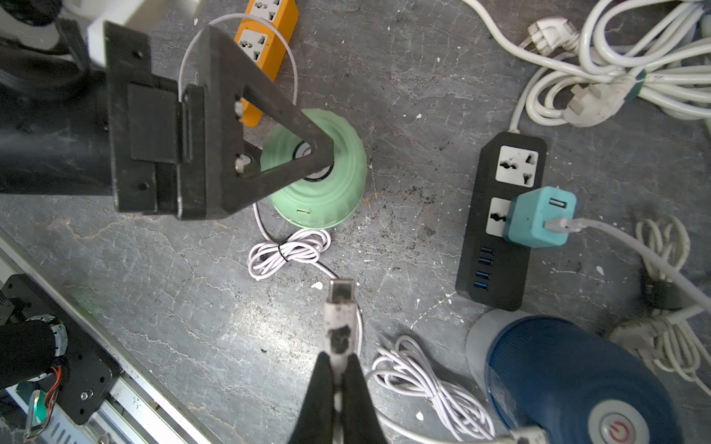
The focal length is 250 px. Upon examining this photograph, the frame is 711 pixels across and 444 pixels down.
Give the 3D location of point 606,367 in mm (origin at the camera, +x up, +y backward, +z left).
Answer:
(-78, -144, -153)

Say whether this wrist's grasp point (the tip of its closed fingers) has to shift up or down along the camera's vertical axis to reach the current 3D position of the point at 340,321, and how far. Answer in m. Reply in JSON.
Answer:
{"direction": "up", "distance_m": 0.024}

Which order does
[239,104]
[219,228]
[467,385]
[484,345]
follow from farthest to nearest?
1. [219,228]
2. [467,385]
3. [484,345]
4. [239,104]

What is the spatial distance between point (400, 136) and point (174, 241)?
29.8cm

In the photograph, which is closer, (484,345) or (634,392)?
(634,392)

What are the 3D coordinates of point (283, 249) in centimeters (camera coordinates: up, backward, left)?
(-2.7, -26.6, 6.3)

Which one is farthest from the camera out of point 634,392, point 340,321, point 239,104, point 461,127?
point 461,127

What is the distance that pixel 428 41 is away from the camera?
0.30m

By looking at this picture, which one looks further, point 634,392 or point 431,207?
point 431,207

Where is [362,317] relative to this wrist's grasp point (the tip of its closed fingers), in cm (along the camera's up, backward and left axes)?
(-4.6, -17.5, -2.1)

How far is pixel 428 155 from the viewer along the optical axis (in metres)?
0.28

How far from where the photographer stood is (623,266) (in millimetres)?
246

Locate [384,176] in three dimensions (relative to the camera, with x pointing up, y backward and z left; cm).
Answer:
(4.9, -28.5, -4.8)

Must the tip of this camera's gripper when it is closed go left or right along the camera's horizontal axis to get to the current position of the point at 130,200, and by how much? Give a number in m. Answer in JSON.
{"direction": "left", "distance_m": 0.082}

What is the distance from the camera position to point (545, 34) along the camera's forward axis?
25.0 centimetres

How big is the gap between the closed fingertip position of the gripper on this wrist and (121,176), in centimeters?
10.7

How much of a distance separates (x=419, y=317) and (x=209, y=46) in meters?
0.27

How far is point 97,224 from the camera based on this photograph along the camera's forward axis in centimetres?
32.4

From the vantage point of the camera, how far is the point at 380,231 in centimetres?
27.9

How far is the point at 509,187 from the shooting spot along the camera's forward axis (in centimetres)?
23.9

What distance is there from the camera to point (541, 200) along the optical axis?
7.57 inches

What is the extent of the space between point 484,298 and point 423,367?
0.298ft

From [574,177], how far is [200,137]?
340mm

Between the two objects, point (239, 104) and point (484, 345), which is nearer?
point (239, 104)

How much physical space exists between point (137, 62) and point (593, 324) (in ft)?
1.27

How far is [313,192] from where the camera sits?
0.18m

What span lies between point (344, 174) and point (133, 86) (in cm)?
11.8
